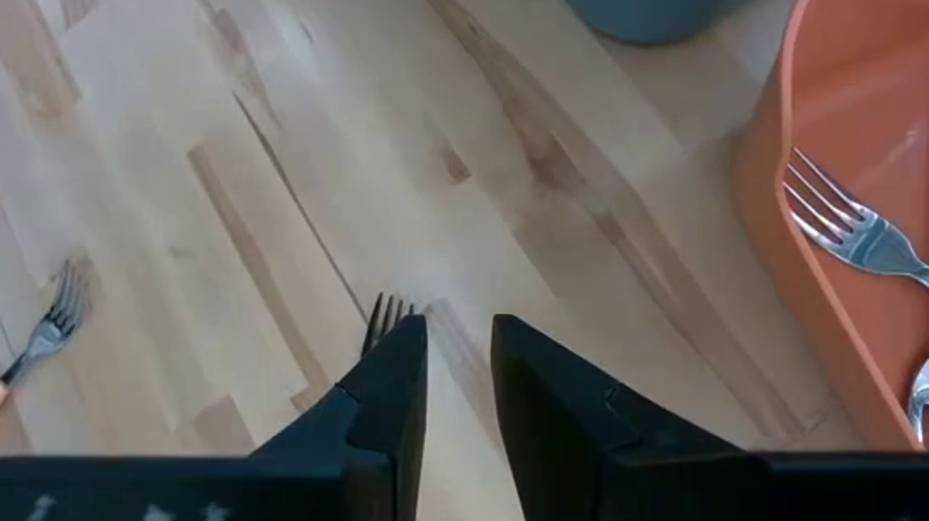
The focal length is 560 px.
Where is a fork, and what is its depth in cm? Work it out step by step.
Location: (860, 236)
Endpoints: (841, 260), (878, 214)
Apparent size = √((878 − 841)² + (260 − 214)²) = 59 px
Actual size ≈ 2.5 cm
Distance = focal length × actual size ÷ apparent size = 560 × 2.5 ÷ 59 = 23.7 cm
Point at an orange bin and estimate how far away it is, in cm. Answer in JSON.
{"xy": [853, 107], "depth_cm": 23.8}
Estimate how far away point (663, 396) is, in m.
0.249
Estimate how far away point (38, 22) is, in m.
0.369
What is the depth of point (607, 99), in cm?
26.9
